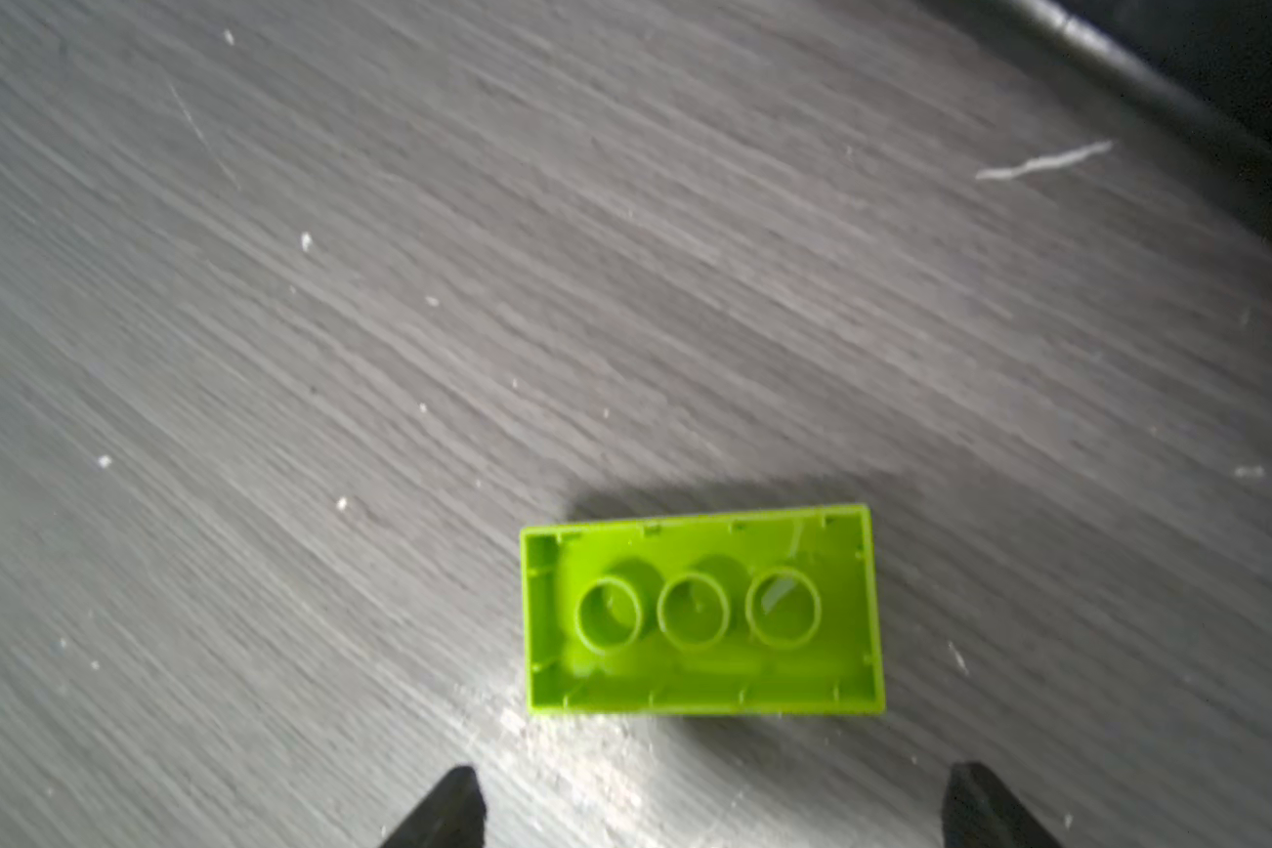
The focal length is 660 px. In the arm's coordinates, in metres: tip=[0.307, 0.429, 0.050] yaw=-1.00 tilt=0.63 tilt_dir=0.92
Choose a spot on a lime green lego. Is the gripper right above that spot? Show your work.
Lime green lego: pixel (699, 614)
Where the gripper would land: (754, 728)
Error right in the image ≈ -0.008 m
Error up in the image ≈ 0.021 m
Image right, in the arm's axes = (cos(yaw), sin(yaw)) = (cos(-1.00), sin(-1.00)) = (0.540, -0.841)
Image up, in the arm's axes = (-sin(yaw), cos(yaw)) = (0.841, 0.540)
Move = error right × image right + error up × image up = -0.008 × (0.540, -0.841) + 0.021 × (0.841, 0.540) = (0.013, 0.018) m
Goal = tip + move = (0.307, 0.429) + (0.013, 0.018) = (0.320, 0.447) m
Distance to move = √(0.013² + 0.018²) = 0.022 m
Lined up (within 0.02 m)? 0.022 ≥ 0.02, so no
